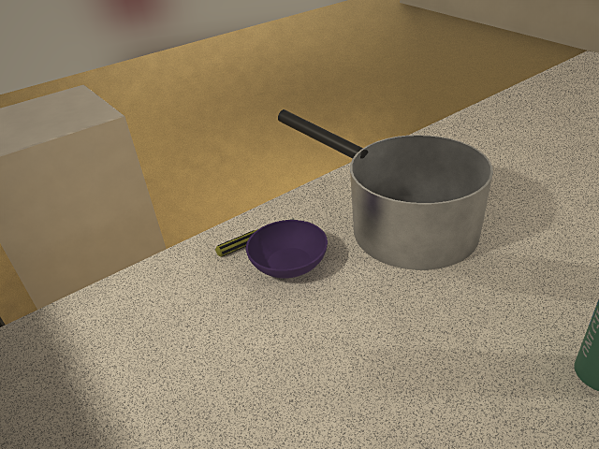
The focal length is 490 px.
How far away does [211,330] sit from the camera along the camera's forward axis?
640 mm

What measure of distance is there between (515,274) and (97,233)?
1669 mm

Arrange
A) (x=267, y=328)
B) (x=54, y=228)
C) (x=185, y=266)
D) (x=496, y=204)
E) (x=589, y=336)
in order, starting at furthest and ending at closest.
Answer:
(x=54, y=228)
(x=496, y=204)
(x=185, y=266)
(x=267, y=328)
(x=589, y=336)

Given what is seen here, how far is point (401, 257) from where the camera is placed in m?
0.694

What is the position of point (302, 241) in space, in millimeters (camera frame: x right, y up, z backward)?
(5, -27, -758)

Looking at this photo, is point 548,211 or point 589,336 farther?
point 548,211

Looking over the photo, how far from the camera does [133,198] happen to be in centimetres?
196.7

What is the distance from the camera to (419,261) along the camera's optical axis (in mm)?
690

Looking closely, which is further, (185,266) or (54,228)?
(54,228)

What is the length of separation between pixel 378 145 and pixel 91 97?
62.45 inches

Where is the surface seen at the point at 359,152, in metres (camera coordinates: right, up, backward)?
(0.093, 0.110, -0.757)

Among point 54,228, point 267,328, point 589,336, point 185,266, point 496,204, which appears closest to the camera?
point 589,336

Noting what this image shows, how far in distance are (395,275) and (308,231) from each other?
149 mm

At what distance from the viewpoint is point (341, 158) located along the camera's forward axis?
2.777 metres

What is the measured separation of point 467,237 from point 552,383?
0.717 feet

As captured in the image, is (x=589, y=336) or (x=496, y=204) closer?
(x=589, y=336)

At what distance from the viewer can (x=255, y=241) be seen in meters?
0.742

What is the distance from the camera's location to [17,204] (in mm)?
1707

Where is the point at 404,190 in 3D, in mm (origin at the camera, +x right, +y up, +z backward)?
(181, 59, -845)

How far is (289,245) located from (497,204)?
0.353 metres

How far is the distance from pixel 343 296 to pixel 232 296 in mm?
156

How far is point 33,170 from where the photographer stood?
169.1 centimetres

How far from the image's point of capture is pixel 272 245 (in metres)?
0.758
